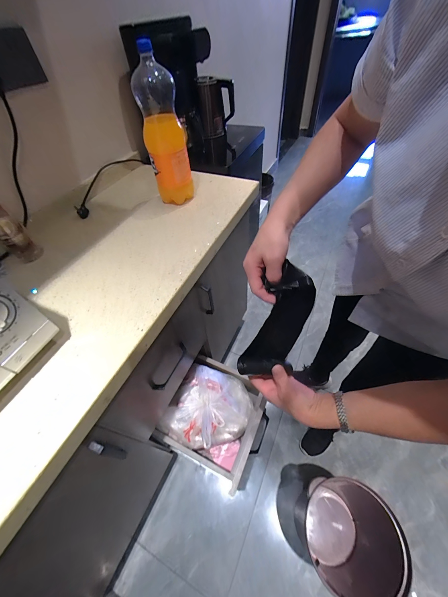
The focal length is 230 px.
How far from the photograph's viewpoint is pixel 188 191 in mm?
702

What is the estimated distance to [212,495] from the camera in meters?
0.91

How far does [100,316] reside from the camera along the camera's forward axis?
46.8 centimetres

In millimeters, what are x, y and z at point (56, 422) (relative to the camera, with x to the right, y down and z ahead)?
(-254, 188, 353)

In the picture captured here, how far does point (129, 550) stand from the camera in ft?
2.60

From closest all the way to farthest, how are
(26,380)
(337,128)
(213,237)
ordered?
(337,128)
(26,380)
(213,237)

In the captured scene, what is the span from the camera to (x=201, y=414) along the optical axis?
0.77 metres

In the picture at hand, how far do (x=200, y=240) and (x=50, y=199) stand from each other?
1.45m

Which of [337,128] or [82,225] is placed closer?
[337,128]

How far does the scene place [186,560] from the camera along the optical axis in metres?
0.79

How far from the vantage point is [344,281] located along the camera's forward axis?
1.777 ft

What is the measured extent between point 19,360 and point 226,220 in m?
0.53

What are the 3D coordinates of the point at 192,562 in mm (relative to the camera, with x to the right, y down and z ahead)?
(-108, 893, 787)

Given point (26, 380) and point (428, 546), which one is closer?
point (26, 380)

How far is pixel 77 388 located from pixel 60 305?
19.8cm

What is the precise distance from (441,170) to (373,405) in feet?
0.96

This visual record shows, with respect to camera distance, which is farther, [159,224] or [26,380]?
[159,224]

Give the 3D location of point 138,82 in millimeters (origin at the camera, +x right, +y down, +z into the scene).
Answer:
(-185, -467, 503)

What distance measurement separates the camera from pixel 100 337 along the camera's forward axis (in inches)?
17.43

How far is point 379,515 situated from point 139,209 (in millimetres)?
1196

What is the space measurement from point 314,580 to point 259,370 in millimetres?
908

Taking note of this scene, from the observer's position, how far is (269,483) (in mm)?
912

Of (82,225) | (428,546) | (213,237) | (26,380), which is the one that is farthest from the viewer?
(428,546)
